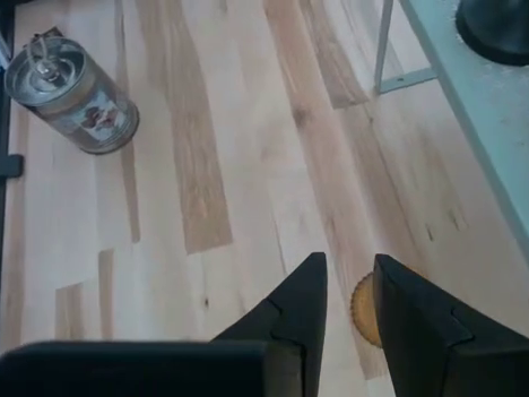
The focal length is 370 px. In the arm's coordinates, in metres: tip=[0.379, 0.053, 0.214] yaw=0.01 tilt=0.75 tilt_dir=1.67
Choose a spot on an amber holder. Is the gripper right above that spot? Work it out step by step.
Amber holder: at (363, 308)
Spot straight below the gripper: (349, 324)
Gap right in the picture ≈ 0.012 m
Gap up in the picture ≈ 0.013 m
Picture right, in the arm's axes = (cos(yaw), sin(yaw)) = (cos(0.01), sin(0.01)) = (1.000, 0.010)
Picture up, in the arm's axes = (-sin(yaw), cos(yaw)) = (-0.010, 1.000)
Move = gap right · picture right + gap up · picture up = 0.012 · (1.000, 0.010) + 0.013 · (-0.010, 1.000) = (0.012, 0.013) m
Goal = tip + move = (0.379, 0.053) + (0.012, 0.013) = (0.391, 0.066) m
Length of the move = √(0.012² + 0.013²) = 0.018 m
Lined up (within 0.02 m)? 0.018 < 0.02, so yes
